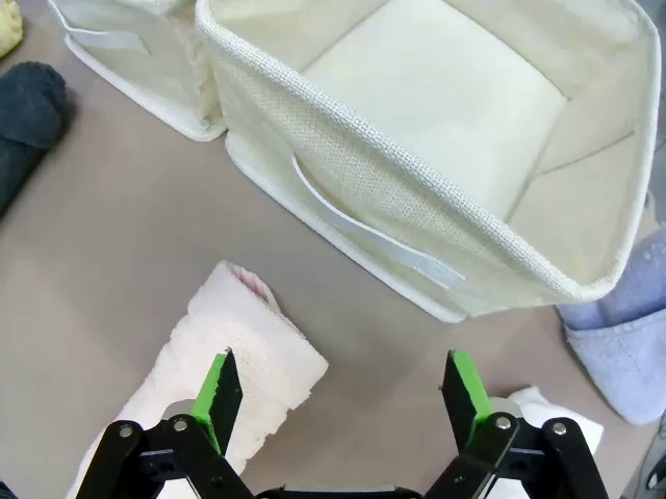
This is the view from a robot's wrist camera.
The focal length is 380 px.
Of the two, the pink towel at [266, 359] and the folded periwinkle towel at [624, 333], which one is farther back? folded periwinkle towel
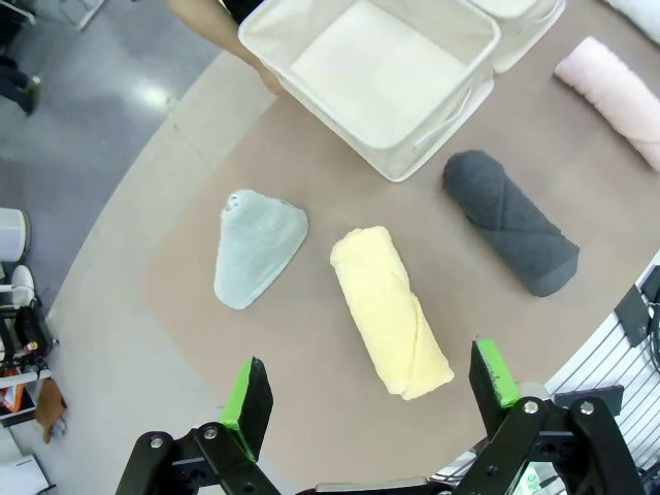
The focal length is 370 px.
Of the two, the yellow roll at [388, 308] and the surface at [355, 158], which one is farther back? surface at [355, 158]
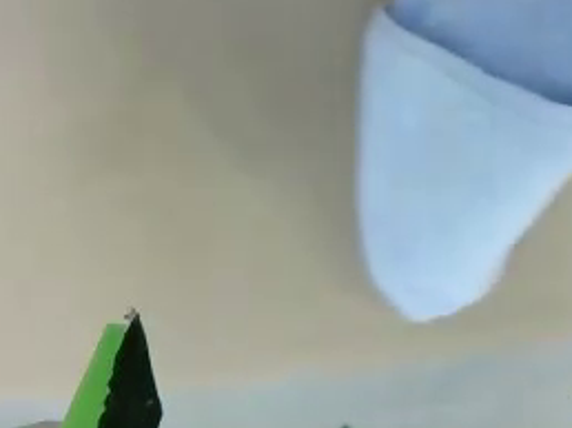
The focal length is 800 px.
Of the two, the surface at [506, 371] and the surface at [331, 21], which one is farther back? surface at [506, 371]
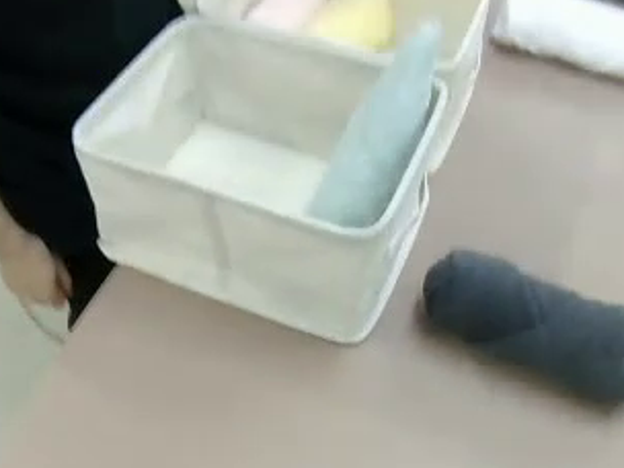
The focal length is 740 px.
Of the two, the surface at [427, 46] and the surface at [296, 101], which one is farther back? surface at [296, 101]
